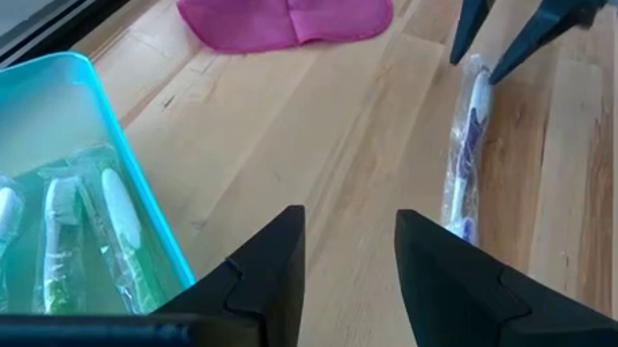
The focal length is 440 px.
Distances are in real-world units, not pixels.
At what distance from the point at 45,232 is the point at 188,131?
0.344 feet

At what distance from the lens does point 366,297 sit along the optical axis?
0.231 meters

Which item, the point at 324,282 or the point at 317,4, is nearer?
the point at 324,282

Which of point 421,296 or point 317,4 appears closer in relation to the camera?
point 421,296

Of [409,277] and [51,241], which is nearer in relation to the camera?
[409,277]

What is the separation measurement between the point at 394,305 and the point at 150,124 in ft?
0.649

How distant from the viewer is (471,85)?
1.084 ft

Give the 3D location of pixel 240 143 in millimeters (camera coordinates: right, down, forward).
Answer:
(-45, -20, 292)

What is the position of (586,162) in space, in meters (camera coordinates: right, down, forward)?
(0.185, -0.007, 0.288)

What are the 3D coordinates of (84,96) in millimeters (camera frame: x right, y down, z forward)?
(-134, -46, 259)

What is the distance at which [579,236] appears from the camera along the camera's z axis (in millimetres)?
254

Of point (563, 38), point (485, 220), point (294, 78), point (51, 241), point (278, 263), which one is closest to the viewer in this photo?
point (278, 263)

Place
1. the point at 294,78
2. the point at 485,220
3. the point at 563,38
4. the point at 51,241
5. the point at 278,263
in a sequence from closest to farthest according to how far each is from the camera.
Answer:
the point at 278,263
the point at 51,241
the point at 485,220
the point at 294,78
the point at 563,38

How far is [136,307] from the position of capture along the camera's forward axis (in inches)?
8.54

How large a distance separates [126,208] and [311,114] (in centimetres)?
13.6

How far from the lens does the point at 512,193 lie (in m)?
0.272

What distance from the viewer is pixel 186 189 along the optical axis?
0.884 feet

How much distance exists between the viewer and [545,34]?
0.287 metres

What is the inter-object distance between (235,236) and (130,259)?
0.056 meters

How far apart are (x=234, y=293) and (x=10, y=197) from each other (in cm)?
21.4

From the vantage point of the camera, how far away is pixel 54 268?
0.226 meters

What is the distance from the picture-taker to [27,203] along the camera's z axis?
25.5 cm

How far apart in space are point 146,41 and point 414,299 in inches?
13.15
